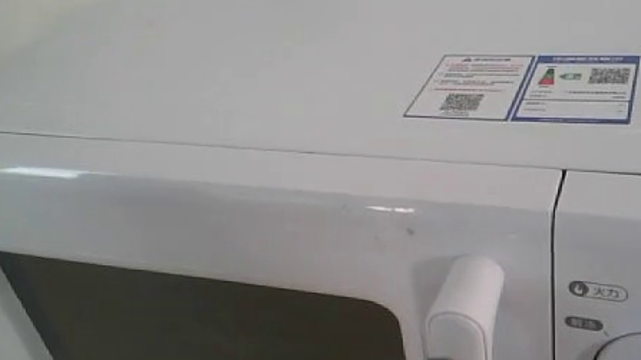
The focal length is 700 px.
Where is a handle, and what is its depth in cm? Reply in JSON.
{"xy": [463, 319], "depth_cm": 23.2}
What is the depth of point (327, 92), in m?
0.345
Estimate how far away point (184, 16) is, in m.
0.488
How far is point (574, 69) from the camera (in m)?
0.331
